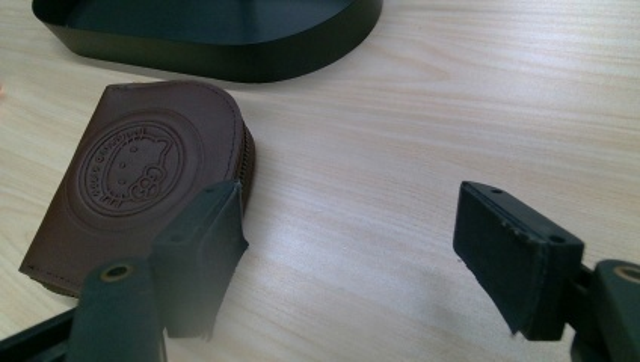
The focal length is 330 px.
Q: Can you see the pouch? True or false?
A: true
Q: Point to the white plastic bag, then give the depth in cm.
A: no white plastic bag visible
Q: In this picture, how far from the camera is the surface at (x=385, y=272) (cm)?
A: about 13.8 cm
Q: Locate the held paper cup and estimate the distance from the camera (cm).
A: no held paper cup in this image
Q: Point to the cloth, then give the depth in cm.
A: cloth not visible
